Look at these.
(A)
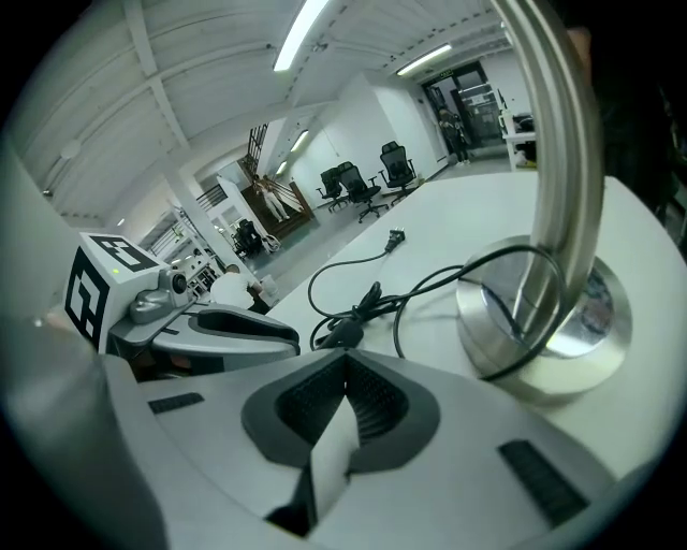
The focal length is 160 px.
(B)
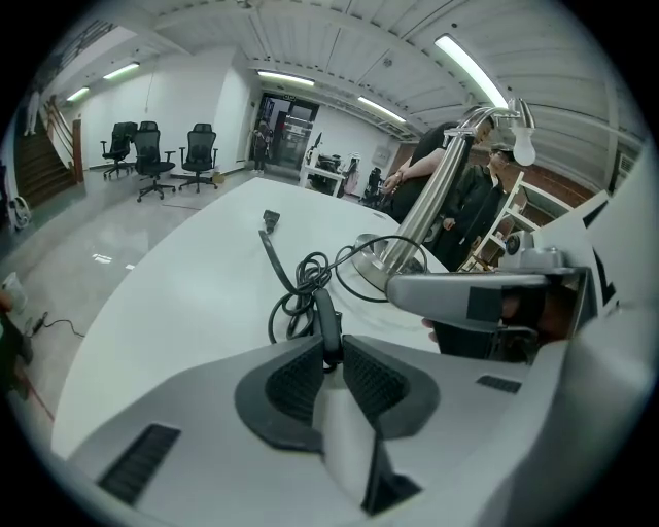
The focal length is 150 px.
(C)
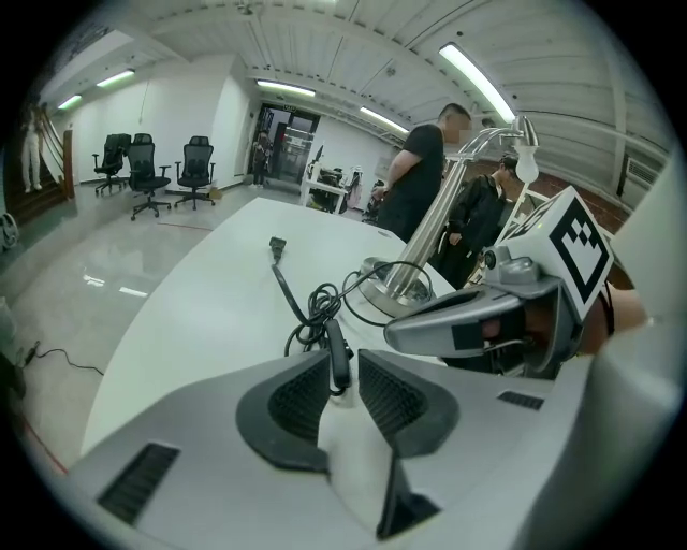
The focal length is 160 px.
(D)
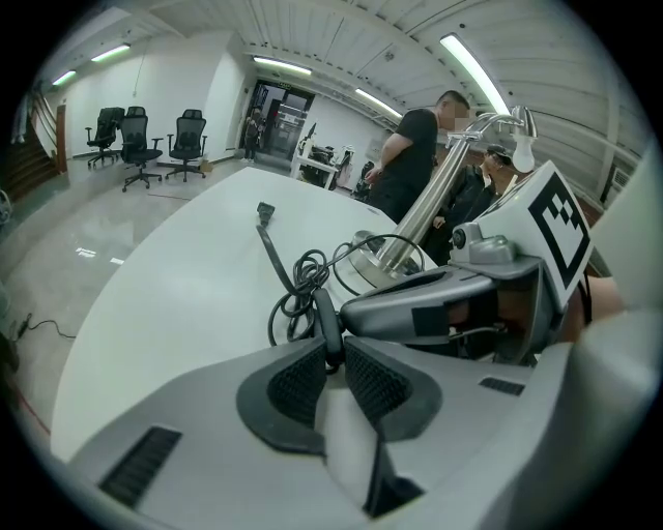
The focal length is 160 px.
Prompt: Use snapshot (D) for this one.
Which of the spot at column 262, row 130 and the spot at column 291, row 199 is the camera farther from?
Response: the spot at column 262, row 130

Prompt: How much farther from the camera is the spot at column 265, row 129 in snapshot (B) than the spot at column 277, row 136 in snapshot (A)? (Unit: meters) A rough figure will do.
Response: 0.5 meters

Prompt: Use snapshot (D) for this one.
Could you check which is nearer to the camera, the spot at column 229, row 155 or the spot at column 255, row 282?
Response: the spot at column 255, row 282

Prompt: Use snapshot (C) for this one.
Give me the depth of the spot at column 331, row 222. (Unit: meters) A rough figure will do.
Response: approximately 0.5 meters

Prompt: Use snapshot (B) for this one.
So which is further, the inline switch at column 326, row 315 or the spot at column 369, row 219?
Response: the spot at column 369, row 219

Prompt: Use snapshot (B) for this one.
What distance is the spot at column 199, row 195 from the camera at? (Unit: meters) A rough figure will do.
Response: approximately 2.0 meters

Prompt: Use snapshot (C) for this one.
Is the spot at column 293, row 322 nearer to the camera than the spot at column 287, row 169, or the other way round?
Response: the spot at column 293, row 322

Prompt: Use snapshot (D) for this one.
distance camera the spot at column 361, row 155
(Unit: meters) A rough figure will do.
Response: approximately 4.1 meters

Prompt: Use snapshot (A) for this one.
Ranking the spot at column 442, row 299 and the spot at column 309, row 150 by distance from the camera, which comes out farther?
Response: the spot at column 309, row 150

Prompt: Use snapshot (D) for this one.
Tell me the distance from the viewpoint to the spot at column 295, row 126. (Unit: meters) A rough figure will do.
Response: approximately 3.6 meters

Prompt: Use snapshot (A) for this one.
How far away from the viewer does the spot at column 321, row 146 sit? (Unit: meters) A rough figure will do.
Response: approximately 3.8 meters

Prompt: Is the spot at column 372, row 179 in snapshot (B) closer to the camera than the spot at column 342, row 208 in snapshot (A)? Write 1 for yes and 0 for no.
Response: 1

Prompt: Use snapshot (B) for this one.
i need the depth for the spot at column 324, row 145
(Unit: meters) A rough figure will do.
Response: approximately 4.0 meters

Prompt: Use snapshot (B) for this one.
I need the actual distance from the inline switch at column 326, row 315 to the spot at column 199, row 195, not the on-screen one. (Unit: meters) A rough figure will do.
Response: approximately 3.0 meters

